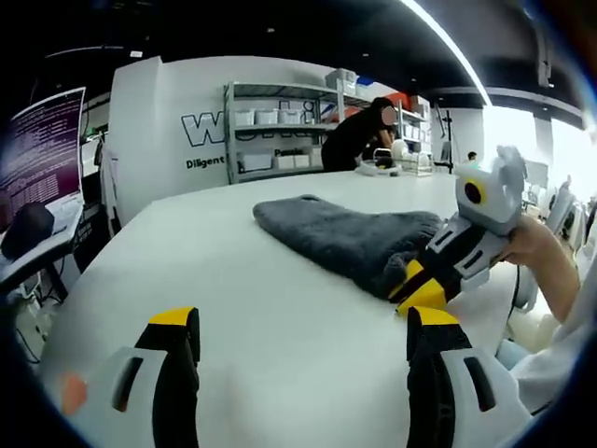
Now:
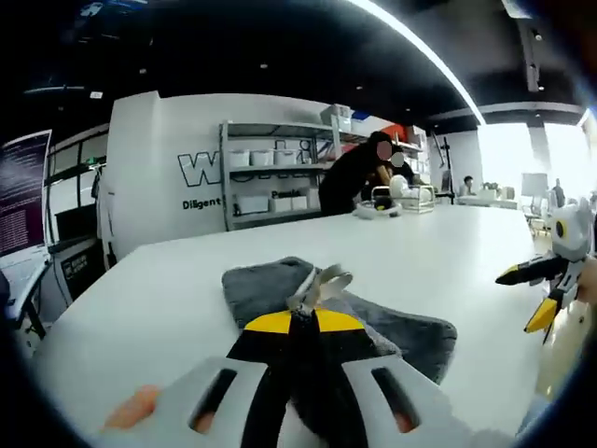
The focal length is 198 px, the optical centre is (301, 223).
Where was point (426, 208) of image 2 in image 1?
[424, 172]
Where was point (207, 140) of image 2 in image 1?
[211, 101]
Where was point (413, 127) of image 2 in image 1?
[417, 97]
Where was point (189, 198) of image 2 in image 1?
[193, 157]
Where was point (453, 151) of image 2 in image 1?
[456, 125]
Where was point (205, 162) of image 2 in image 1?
[209, 123]
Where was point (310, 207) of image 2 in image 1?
[312, 165]
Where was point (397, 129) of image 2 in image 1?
[401, 97]
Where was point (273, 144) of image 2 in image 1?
[277, 104]
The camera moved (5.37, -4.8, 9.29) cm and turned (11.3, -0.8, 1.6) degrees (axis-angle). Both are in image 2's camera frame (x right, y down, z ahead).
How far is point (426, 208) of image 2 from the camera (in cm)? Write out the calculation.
In image 1: (424, 172)
Lens distortion: too large to triangulate
Depth by eye: about 112.9 cm
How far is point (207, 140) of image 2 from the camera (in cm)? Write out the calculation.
In image 1: (211, 101)
Lens distortion: too large to triangulate
Depth by eye: about 234.6 cm
